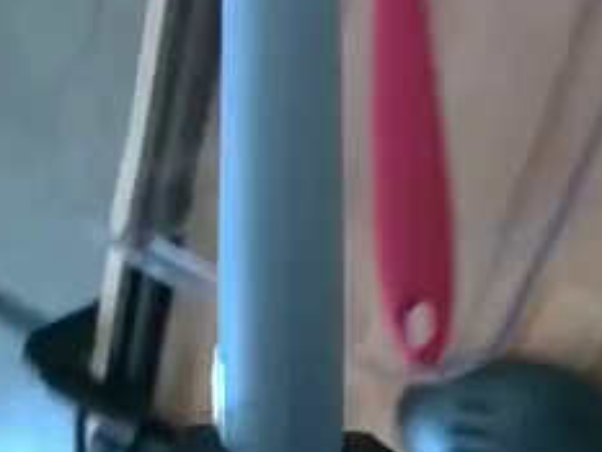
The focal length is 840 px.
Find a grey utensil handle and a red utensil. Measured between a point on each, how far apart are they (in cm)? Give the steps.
Grey utensil handle: at (277, 184), depth ≈ 9.3 cm
Red utensil: at (401, 107), depth ≈ 23.7 cm
Offset in the image plane ≈ 6.6 cm
Depth offset = 23.7 - 9.3 = 14.4 cm
Straight-line distance = √(offset in the image plane² + depth offset²) = √(6.6² + 14.4²) = 15.8 cm
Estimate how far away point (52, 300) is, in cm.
169.7
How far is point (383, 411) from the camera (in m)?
0.365
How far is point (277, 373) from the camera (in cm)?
9.2
